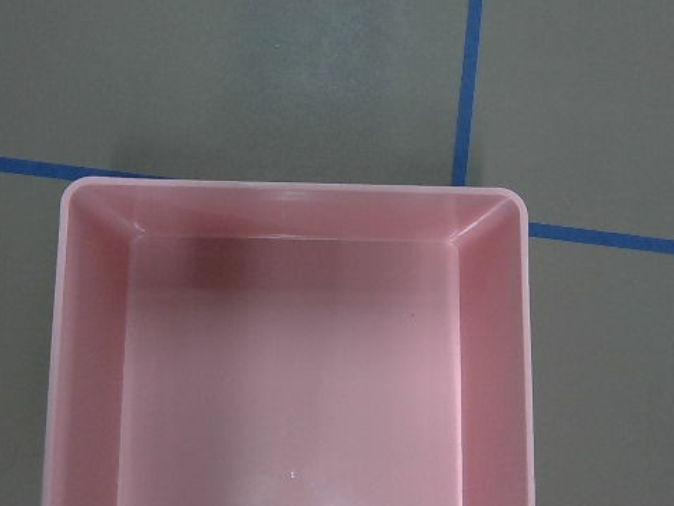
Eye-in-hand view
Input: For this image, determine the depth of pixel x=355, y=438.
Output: 0.423 m.
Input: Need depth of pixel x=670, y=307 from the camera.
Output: 0.454 m.
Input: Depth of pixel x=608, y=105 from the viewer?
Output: 0.474 m.
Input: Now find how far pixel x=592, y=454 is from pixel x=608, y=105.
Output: 0.246 m.
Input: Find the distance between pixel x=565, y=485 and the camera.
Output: 0.430 m.
